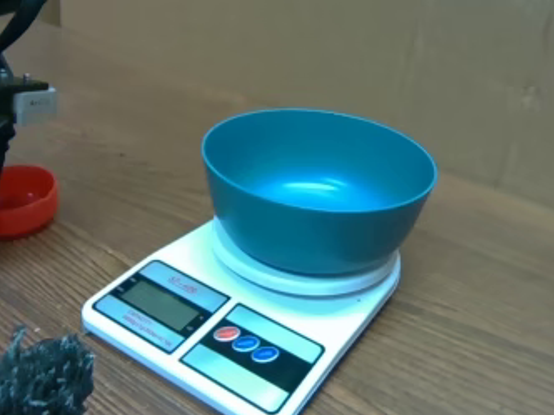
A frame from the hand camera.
Operator: Can you tell if the surface at (152, 179) is closer to the camera than the surface at (194, 39)? Yes or no?
Robot: Yes
Operator: How far does the surface at (406, 4) lie from the point of view of this shot, in cm? Roughly is fine. Just the number.
Robot: 61
Operator: More than 20 cm between the camera and the surface at (428, 379)? Yes or no?
Robot: Yes
Operator: Which is more close to camera, the surface at (159, 110) or the surface at (47, 264)?
Robot: surface at (47, 264)
Operator: How far into the scene is the surface at (428, 160), counting from the camera, in cm? Roughly is fine. Just the number.
Robot: 39
